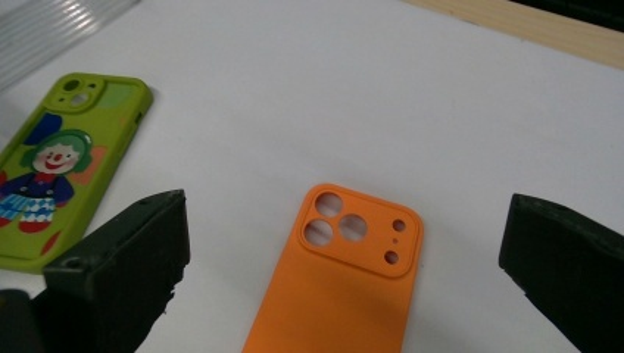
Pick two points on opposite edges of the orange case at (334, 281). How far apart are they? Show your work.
Physical size ≈ 7.5 cm
Endpoints: (276, 264), (410, 305)
Size in the image = √((410 - 276)² + (305 - 264)²) = 140 px
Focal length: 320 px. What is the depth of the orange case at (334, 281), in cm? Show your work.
Depth = focal length · physical size / size in the image = 320 · 7.5 / 140 = 17.1 cm
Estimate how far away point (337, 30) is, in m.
0.298
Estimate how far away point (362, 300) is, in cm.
16.9
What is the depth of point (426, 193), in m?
0.210
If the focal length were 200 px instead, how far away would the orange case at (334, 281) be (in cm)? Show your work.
Depth = focal length · physical size / size in the image = 200 · 7.5 / 140 = 10.7 cm
